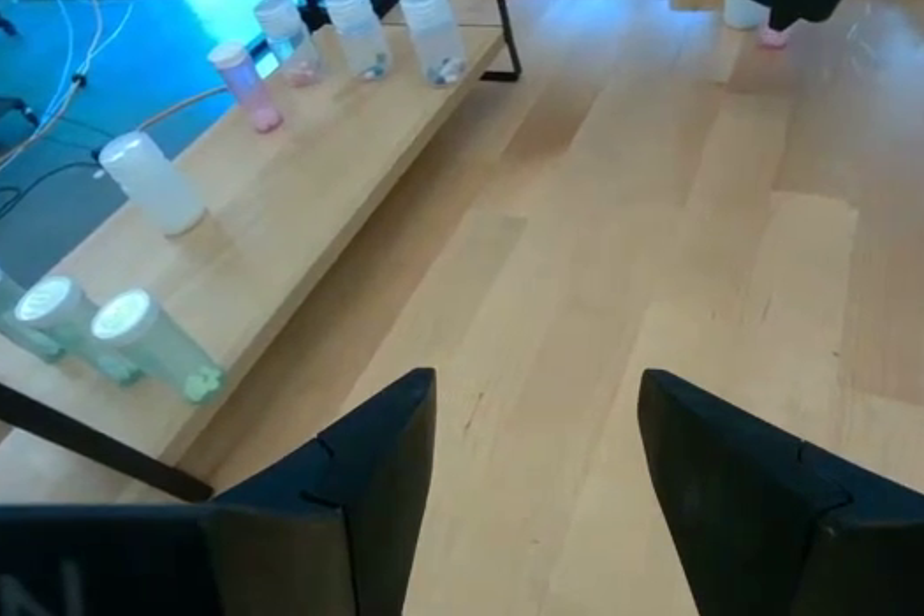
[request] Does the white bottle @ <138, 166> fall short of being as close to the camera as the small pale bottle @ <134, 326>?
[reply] yes
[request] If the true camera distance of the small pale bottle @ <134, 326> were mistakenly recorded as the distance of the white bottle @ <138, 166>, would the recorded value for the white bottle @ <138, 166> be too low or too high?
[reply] too low
